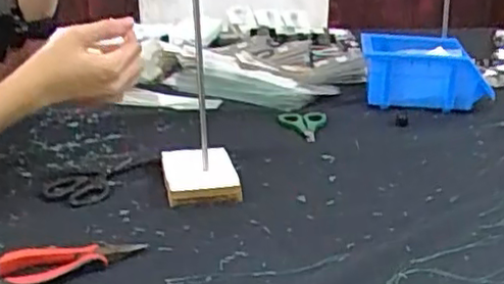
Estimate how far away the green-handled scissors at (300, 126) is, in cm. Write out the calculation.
Edges: (277, 119), (326, 119)
True size parallel to the image plane ≈ 6.3 cm
Size in the image = 326 − 277 = 49 px
Focal length ≈ 670 px
Distance = focal length × true size ÷ size in the image = 670 × 6.3 ÷ 49 = 86.1 cm
